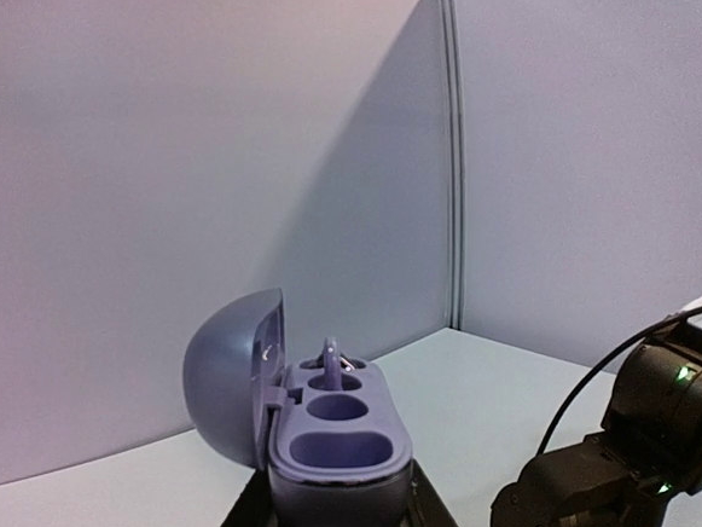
- Along the viewing direction, how far away is the open lavender case at (338,445) (m)?
= 0.076
- Pixel (123,180) vs pixel (689,358), which is nearer the lens?
= pixel (689,358)
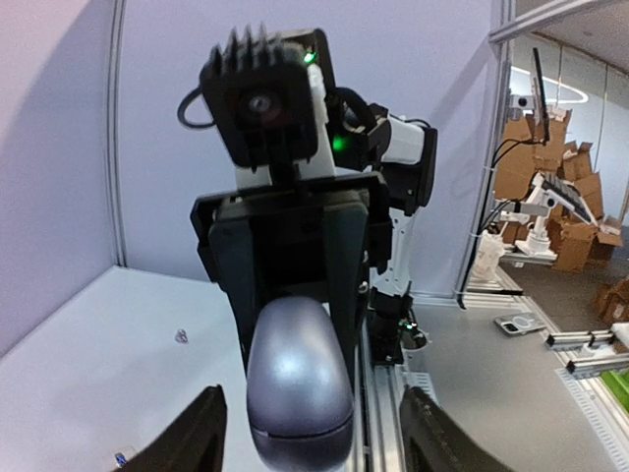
- Along the viewing direction, how far away is the case at (300,384) (m)?
= 0.072
- Pixel (536,313) vs pixel (360,26), which is nearer the lens?
= pixel (360,26)
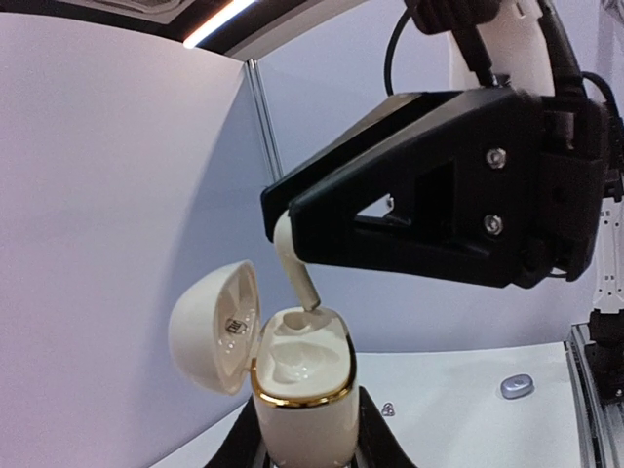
- Along the viewing direction, how far away is the glossy white charging case at (304,400) (m)?
= 0.054
- Pixel (104,61) vs pixel (285,21), which is nearer the lens?
= pixel (104,61)
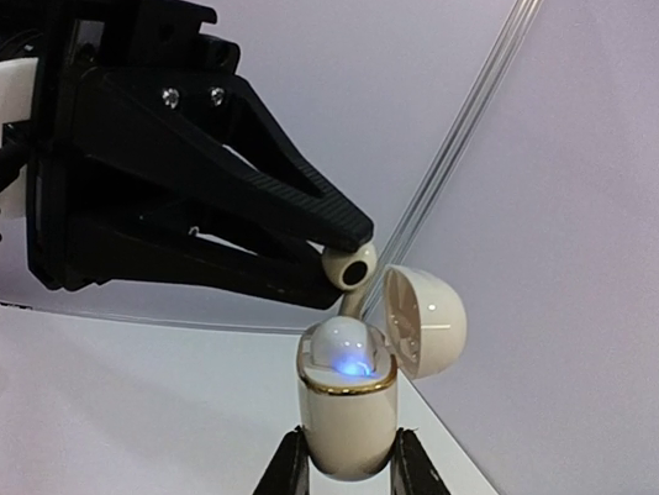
- Along the viewing direction, how far away is the charging case at (344,412) (m)?
= 0.082
